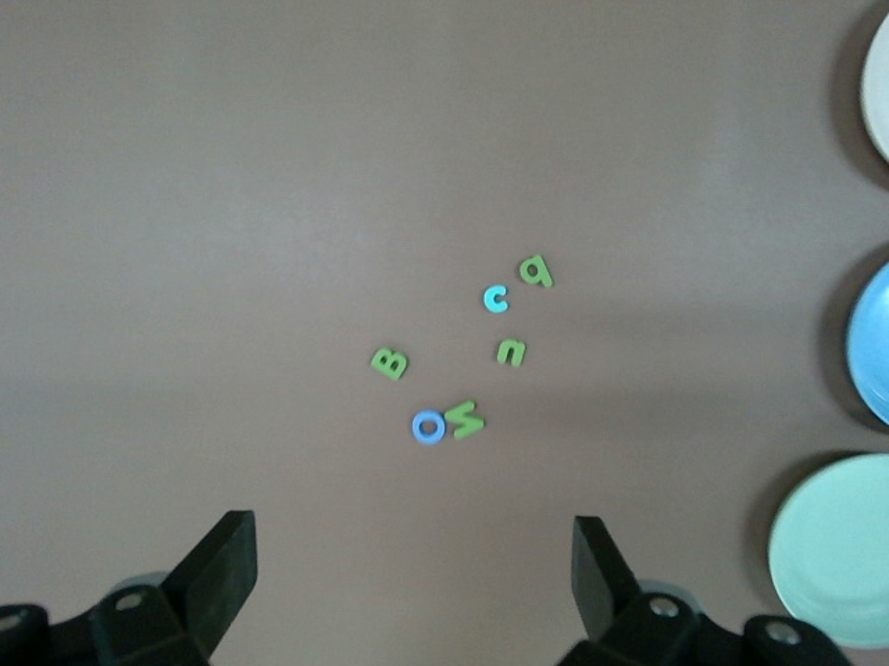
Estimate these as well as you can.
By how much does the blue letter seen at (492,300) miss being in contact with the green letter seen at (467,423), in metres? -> 0.090 m
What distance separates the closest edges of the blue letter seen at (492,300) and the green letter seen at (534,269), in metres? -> 0.019 m
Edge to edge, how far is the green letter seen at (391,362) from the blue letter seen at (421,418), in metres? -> 0.040 m
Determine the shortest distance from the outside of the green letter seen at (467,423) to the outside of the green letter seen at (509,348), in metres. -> 0.045 m
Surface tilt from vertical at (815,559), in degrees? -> 90°
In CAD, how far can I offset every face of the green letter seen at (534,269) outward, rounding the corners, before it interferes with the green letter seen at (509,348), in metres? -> 0.054 m
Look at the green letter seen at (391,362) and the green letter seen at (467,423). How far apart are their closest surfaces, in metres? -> 0.057 m
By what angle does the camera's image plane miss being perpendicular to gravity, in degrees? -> 7°
